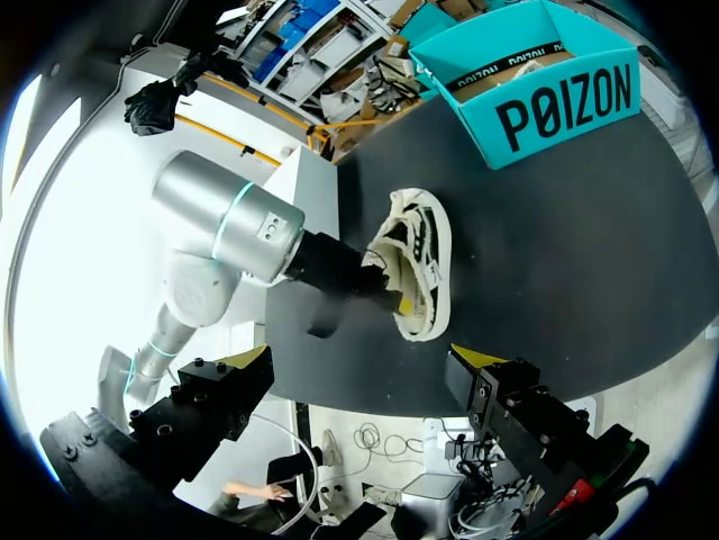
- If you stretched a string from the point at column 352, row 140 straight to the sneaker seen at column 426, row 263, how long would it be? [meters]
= 2.028
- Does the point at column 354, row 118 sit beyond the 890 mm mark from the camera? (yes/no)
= yes
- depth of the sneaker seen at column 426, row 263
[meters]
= 0.333
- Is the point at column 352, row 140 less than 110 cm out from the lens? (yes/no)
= no
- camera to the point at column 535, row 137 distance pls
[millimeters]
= 254
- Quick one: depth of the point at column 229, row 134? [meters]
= 1.747
